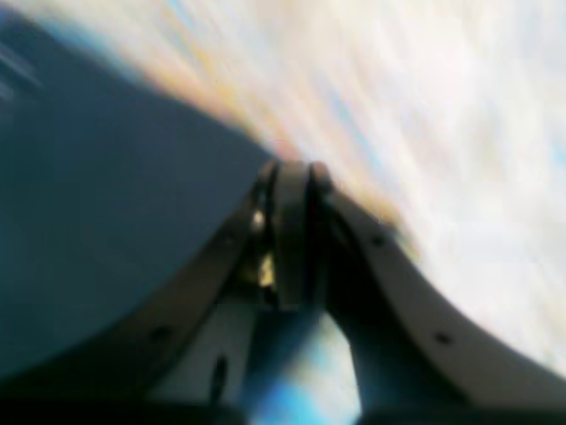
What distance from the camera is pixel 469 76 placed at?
14.2 centimetres

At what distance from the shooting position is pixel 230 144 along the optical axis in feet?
0.543

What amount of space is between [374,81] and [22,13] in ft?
0.609

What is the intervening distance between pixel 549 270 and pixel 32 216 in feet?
0.810

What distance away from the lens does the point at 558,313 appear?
0.138m

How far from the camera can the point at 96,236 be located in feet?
0.596

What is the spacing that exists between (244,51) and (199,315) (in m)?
0.137

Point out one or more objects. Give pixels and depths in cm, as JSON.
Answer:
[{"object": "shirt", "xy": [50, 220], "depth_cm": 18.7}]

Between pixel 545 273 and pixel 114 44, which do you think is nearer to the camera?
pixel 545 273

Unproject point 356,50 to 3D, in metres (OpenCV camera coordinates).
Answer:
(0.033, -0.072, 0.152)

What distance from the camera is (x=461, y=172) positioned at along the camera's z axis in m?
0.144

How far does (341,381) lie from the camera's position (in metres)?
0.158

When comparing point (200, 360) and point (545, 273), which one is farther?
point (545, 273)

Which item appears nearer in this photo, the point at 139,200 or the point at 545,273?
the point at 545,273

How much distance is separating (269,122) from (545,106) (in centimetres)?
11.6

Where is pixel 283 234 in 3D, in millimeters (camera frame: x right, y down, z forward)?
(0, 6, 98)

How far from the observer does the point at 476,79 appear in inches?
5.59

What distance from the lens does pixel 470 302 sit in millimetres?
144
